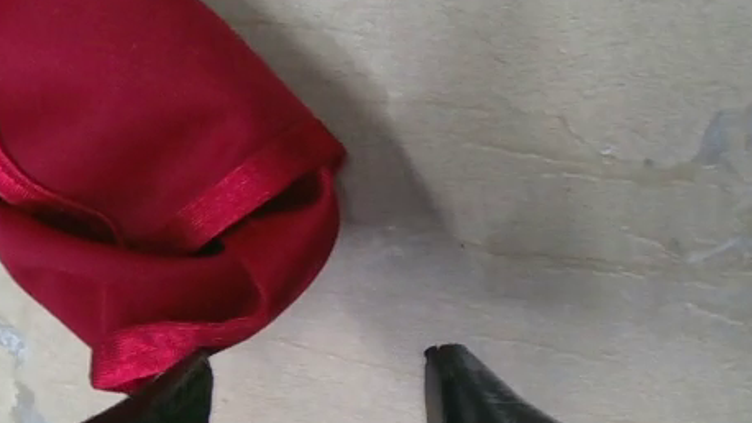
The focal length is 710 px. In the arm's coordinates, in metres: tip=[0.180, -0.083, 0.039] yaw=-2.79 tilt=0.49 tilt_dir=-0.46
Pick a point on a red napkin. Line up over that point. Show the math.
Red napkin: pixel (137, 156)
Going straight down, the gripper lands at: (377, 291)
Gap right in the image ≈ -0.043 m
Gap up in the image ≈ 0.040 m
Image right, in the arm's axes = (cos(yaw), sin(yaw)) = (cos(-2.79), sin(-2.79)) = (-0.939, -0.344)
Image up, in the arm's axes = (-sin(yaw), cos(yaw)) = (0.344, -0.939)
Move = gap right * image right + gap up * image up = -0.043 * (-0.939, -0.344) + 0.040 * (0.344, -0.939) = (0.054, -0.023) m
Goal = tip + move = (0.180, -0.083) + (0.054, -0.023) = (0.234, -0.106) m
Length of the move = sqrt(0.054^2 + (-0.023)^2) = 0.059 m
Lined up to begin with (within 0.02 m)? 0.059 >= 0.02, so no
